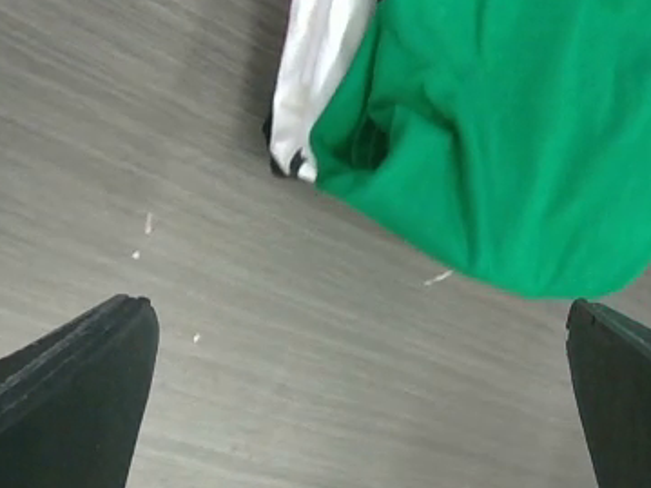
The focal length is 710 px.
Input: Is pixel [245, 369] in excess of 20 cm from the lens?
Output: yes
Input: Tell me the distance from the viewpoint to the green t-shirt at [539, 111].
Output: 33.2 cm.
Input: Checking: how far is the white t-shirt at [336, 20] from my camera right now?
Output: Roughly 32.1 cm.
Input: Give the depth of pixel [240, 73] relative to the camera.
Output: Its depth is about 39.2 cm.
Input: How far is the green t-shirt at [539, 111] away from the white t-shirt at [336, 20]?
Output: Roughly 10.5 cm in a straight line.
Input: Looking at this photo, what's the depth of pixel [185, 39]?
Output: 37.8 cm from the camera.
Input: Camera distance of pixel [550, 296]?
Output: It's about 36.6 cm away.
